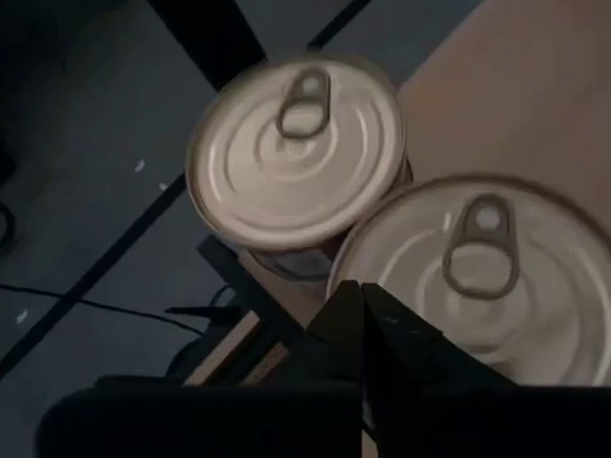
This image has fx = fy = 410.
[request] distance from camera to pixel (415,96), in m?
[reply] ~0.247m
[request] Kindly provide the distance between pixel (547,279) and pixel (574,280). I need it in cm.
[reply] ~0.8cm
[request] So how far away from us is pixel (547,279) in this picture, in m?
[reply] ~0.138m
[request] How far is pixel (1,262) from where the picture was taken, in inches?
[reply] ~58.0in
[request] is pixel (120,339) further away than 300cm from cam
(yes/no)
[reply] no
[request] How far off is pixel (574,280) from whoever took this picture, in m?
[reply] ~0.135m
